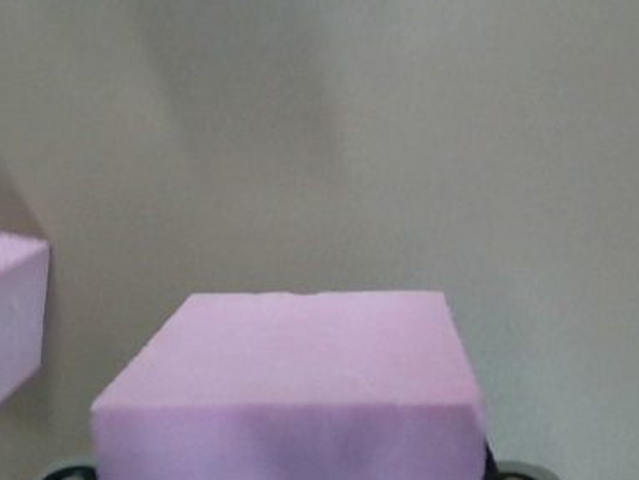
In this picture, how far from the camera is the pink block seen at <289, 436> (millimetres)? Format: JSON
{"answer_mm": 112}
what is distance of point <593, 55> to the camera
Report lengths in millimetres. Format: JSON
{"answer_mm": 278}
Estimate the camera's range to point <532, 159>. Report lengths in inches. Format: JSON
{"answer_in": 11.5}
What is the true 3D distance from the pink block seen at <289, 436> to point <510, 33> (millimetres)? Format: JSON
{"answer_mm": 224}
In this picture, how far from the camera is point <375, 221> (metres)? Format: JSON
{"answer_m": 0.303}
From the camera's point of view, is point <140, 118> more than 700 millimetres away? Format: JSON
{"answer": false}
